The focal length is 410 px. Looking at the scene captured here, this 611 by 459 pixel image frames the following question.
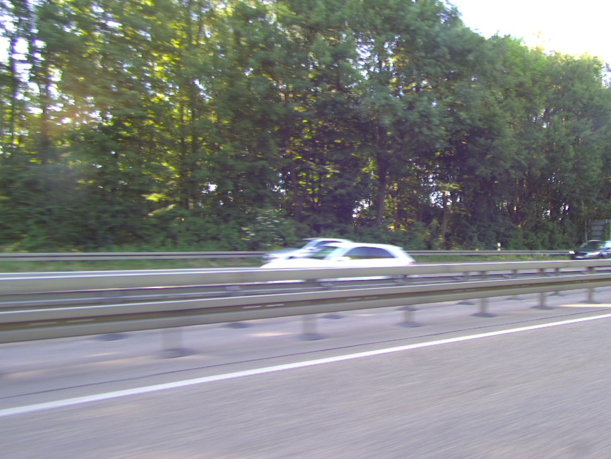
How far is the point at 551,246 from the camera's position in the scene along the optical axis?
3326cm

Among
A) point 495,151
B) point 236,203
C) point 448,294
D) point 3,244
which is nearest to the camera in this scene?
point 448,294

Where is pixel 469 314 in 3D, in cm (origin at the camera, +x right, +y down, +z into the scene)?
(325, 161, 784)

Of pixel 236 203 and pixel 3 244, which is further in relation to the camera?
pixel 236 203

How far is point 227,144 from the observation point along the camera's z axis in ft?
70.2

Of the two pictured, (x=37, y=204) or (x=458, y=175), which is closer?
(x=37, y=204)

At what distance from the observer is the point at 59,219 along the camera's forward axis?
20369 millimetres

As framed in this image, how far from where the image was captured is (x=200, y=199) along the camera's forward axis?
2490 centimetres

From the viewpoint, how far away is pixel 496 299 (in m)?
10.1

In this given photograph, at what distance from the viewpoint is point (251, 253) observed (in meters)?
21.3

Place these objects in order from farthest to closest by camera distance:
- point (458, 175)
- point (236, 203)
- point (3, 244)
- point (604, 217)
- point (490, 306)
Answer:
point (604, 217) > point (458, 175) > point (236, 203) > point (3, 244) > point (490, 306)

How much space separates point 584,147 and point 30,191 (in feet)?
120

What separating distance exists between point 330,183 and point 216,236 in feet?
25.1

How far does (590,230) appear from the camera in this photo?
1613 inches

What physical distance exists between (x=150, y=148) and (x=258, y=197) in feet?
20.9

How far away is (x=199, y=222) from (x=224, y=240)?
5.36 feet

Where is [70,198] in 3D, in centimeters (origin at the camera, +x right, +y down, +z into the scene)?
(-1111, -140, 2031)

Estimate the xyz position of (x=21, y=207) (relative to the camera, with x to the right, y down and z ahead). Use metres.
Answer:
(-13.00, -0.98, 19.76)

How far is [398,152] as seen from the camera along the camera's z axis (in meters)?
28.4

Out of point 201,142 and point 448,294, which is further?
point 201,142

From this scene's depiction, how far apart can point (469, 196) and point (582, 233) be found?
59.9 ft

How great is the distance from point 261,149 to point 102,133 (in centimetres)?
797

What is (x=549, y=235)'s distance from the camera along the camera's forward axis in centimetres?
3856
